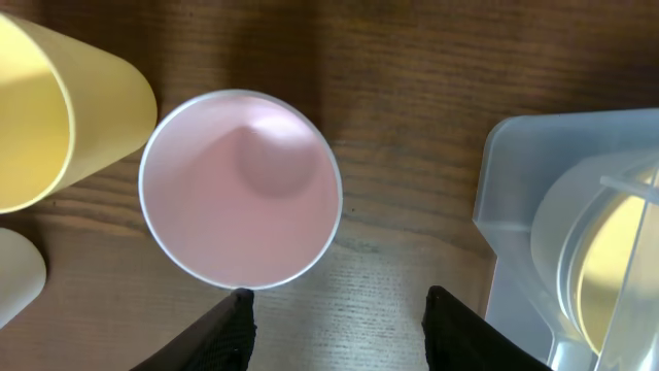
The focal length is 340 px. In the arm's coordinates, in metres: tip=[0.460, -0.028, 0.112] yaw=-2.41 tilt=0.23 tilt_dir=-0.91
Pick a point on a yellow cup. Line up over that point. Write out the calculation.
Yellow cup: pixel (78, 113)
Spot straight below the gripper: (328, 246)
Offset right in the picture ~ -0.091 m
Offset up in the picture ~ 0.052 m
Picture right, in the arm's axes = (cos(yaw), sin(yaw)) = (cos(-2.41), sin(-2.41)) = (-0.744, -0.668)
Picture up, in the arm's axes = (-sin(yaw), cos(yaw)) = (0.668, -0.744)
Move = offset right * picture right + offset up * picture up = -0.091 * (-0.744, -0.668) + 0.052 * (0.668, -0.744) = (0.102, 0.022) m
New position = tip + move = (0.460, -0.028) + (0.102, 0.022) = (0.562, -0.006) m
Length of the move = sqrt(0.102**2 + 0.022**2) = 0.104 m
Lined up before moving (within 0.02 m)? 0.104 >= 0.02, so no
